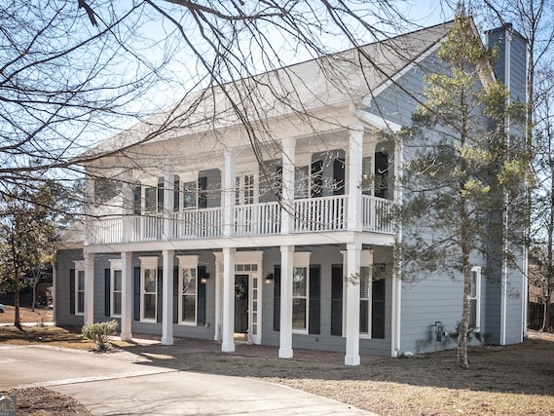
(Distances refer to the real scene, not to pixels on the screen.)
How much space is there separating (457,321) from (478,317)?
1.21 metres

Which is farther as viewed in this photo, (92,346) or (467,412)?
(92,346)

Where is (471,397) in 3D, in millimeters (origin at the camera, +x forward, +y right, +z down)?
(9850, 2964, 2876)

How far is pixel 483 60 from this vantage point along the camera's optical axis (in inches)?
497

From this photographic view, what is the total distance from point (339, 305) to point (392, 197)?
3.18m

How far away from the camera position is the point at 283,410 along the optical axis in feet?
28.8

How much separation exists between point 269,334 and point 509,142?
8.76 m

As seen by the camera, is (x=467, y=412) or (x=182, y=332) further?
(x=182, y=332)

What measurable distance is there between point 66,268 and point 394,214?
16967 millimetres

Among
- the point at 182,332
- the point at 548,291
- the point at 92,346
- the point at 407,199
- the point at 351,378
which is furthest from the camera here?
the point at 548,291

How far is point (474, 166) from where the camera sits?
13.1 m

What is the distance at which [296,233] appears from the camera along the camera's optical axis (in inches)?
581

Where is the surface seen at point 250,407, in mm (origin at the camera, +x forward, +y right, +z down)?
(8925, -365, 2770)

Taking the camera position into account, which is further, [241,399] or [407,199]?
[407,199]

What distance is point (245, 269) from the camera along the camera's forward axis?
19268 millimetres

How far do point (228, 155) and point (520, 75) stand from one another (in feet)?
37.0

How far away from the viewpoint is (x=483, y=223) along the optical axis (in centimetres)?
1307

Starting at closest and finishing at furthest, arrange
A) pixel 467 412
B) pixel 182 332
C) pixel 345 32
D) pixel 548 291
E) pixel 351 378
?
pixel 345 32 → pixel 467 412 → pixel 351 378 → pixel 182 332 → pixel 548 291

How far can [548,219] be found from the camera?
47.4 ft

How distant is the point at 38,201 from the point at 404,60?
13.4 ft

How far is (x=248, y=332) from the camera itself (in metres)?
18.8

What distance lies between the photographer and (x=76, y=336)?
811 inches

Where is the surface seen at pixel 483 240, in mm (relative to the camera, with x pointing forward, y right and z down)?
(13193, 4207, 655)
